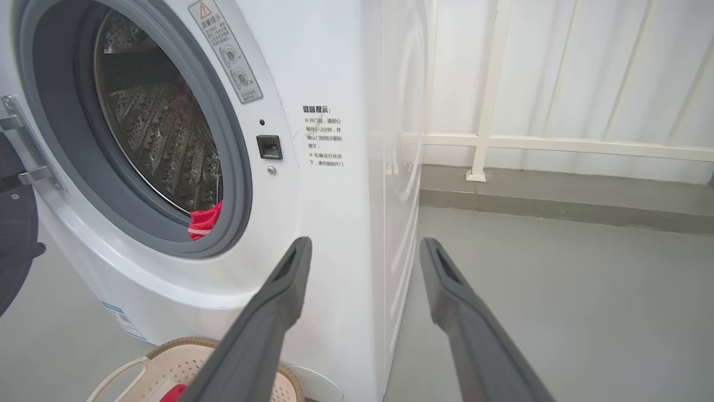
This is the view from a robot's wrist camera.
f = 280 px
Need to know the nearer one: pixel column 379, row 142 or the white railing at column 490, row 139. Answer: Pixel column 379, row 142
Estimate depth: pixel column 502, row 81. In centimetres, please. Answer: 100.4 cm
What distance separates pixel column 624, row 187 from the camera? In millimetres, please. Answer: 986 mm
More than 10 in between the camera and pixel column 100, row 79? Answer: Yes
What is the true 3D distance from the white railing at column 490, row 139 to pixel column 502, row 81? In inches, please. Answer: 8.4 in
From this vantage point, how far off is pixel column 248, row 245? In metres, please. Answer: 0.337 m
